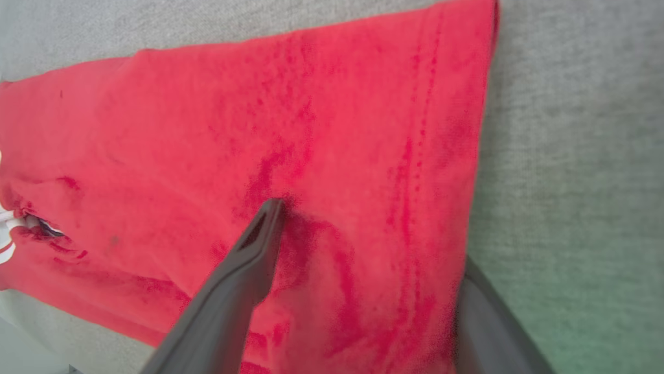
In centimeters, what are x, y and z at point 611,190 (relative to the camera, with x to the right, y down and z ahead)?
(6.5, 0.1, 7.0)

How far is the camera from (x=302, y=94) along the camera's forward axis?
0.10 metres

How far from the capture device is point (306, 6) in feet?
0.36

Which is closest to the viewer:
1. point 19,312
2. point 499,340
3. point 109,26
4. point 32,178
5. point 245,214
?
point 499,340

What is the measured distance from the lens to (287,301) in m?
0.11

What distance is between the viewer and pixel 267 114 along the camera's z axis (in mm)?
111

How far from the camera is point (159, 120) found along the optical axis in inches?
5.28

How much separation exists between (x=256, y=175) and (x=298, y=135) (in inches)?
0.86

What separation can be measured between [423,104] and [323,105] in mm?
33

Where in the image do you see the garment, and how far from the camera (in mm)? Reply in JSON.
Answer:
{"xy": [319, 122], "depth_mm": 103}

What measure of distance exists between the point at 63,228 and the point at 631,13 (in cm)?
26.2

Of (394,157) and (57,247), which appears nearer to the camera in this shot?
(394,157)

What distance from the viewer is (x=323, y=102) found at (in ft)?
0.33

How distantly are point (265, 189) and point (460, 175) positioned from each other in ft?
0.22

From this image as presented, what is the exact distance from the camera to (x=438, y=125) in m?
0.08

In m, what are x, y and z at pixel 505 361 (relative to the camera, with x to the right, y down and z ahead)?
(0.033, 0.033, 0.058)

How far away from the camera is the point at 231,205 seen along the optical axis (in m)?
0.12

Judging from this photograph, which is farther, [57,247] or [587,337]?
[57,247]
